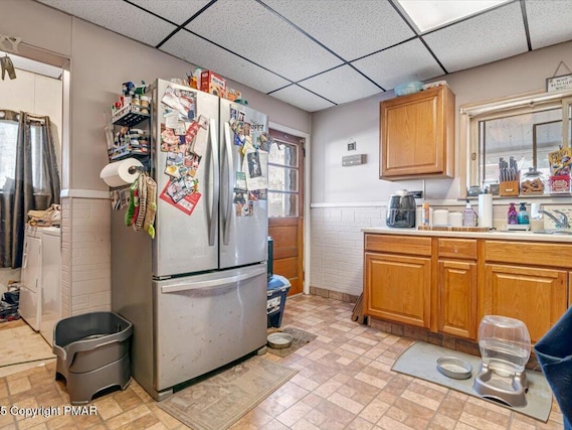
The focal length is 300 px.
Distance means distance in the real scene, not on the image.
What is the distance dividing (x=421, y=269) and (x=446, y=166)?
0.99m

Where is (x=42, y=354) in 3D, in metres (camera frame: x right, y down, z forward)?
(-1.82, 1.05, 2.26)

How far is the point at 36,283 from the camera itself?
2618 millimetres

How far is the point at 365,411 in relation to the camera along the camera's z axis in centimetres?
165

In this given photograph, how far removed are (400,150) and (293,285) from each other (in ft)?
6.97

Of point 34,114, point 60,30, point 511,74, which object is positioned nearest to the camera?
point 60,30

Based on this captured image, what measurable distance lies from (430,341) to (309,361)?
3.59 feet

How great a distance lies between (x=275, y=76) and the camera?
2950 millimetres

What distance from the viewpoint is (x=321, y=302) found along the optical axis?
3.66m

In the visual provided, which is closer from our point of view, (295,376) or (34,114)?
(295,376)

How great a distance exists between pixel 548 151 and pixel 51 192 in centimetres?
501

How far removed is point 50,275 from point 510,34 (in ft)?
13.1

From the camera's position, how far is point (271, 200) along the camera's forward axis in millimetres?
3681

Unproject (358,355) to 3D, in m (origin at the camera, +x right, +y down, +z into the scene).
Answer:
(0.56, 1.09, 2.29)

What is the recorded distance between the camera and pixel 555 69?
2380 mm

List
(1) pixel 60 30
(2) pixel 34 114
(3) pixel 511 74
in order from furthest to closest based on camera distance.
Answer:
(2) pixel 34 114
(3) pixel 511 74
(1) pixel 60 30

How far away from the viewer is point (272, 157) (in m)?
3.69

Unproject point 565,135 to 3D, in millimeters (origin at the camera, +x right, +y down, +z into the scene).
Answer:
(2293, -651, 2404)

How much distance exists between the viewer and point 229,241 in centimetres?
206

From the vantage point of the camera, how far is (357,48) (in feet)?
7.99

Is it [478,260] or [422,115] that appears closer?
[478,260]

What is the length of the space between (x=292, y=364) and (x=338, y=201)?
2.12m

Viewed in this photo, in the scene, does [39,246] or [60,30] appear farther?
[39,246]
